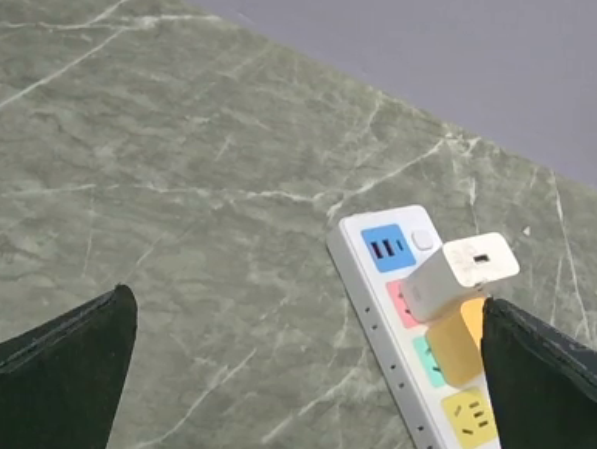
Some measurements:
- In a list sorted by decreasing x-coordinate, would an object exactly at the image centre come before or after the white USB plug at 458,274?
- after
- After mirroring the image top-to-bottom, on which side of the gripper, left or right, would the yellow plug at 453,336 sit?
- right
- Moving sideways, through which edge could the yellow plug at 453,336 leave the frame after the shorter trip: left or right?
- right
